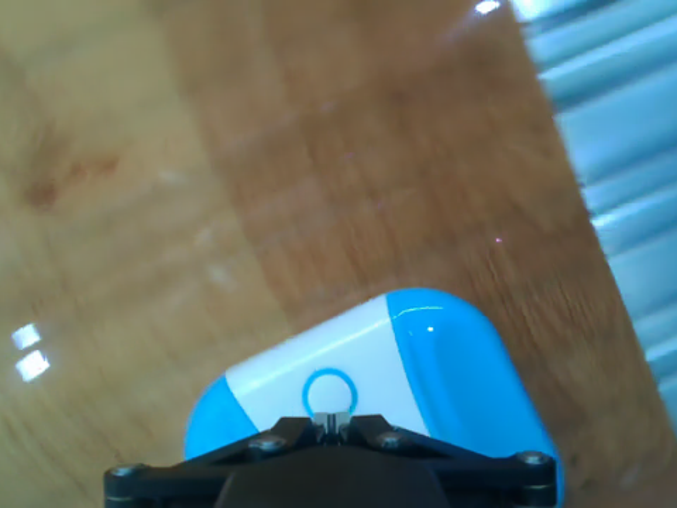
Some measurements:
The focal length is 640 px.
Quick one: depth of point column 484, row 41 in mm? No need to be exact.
301 millimeters
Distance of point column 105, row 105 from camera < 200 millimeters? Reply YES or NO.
NO
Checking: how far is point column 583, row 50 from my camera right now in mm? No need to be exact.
303 millimeters
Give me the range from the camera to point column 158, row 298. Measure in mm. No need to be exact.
321 millimeters
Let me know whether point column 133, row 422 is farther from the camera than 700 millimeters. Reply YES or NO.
NO
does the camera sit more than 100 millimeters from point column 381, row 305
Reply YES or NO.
YES
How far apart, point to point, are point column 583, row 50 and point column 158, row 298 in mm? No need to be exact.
239 millimeters
